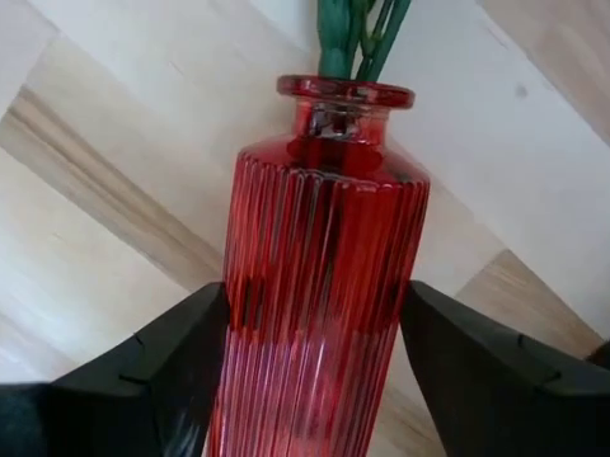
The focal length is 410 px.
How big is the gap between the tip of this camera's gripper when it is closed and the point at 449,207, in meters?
0.057

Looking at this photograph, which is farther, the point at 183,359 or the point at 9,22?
the point at 9,22

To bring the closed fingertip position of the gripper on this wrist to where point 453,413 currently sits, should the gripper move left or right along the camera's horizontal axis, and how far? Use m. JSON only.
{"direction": "right", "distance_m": 0.026}

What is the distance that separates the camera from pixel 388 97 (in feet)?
0.299

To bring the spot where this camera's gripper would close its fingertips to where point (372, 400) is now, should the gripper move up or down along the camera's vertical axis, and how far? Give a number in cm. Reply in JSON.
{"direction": "down", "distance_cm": 2.6}

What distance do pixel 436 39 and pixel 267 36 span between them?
0.049 m

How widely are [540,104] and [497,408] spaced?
0.097 m

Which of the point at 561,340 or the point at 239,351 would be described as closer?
the point at 239,351

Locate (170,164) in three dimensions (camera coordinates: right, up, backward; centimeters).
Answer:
(-4.3, 2.1, -12.9)

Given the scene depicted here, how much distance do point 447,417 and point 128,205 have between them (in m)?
0.109

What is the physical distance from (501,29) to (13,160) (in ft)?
0.509

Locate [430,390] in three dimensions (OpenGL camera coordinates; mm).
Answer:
(27, -35, -91)

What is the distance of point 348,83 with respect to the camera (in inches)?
3.53

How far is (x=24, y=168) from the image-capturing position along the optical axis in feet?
0.418

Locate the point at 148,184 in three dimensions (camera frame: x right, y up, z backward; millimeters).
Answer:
(-51, 14, -131)

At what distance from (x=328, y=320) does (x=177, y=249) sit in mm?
66

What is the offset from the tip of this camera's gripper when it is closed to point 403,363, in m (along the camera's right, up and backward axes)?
(0.033, -0.031, -0.043)

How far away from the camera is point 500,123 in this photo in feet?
0.422

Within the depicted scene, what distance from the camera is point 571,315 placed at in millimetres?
149

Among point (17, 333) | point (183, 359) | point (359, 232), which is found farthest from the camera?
point (17, 333)

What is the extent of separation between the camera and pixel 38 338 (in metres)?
0.146

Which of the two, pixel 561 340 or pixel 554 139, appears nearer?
pixel 554 139

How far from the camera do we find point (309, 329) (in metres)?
0.096

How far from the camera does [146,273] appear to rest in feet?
0.458

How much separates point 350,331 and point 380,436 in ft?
0.290

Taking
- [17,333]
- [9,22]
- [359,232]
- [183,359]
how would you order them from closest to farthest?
[183,359], [359,232], [9,22], [17,333]

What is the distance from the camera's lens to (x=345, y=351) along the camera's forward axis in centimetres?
9.9
